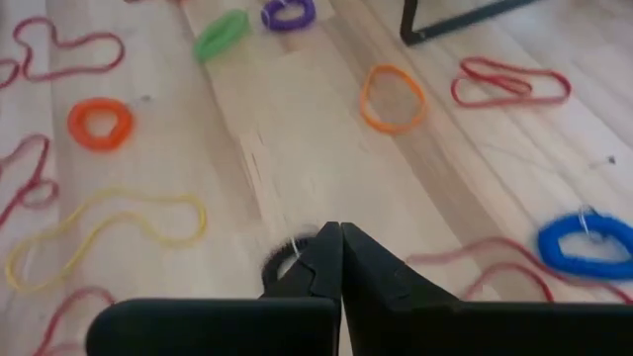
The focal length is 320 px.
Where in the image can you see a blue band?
(586, 243)

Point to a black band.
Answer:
(282, 259)

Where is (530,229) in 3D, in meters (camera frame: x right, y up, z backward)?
(0.139, -0.032, -0.204)

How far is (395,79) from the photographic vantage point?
0.872 feet

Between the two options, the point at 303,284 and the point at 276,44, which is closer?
the point at 303,284

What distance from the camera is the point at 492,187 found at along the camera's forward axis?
0.218 metres

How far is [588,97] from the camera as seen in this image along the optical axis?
0.244m

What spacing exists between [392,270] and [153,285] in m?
0.189

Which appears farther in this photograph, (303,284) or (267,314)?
(303,284)

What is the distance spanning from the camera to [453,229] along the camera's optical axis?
20.8 cm

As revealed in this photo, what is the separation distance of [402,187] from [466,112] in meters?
0.084

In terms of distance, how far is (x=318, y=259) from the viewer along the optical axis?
7.6 centimetres

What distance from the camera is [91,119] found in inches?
10.62

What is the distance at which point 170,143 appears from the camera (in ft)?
0.835

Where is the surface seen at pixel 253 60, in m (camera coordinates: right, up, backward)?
(-0.054, 0.108, -0.288)

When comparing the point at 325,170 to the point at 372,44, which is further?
the point at 372,44

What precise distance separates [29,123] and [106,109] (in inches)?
2.76

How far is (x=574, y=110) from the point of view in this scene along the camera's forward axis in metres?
0.240

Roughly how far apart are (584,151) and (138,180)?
12.81 inches
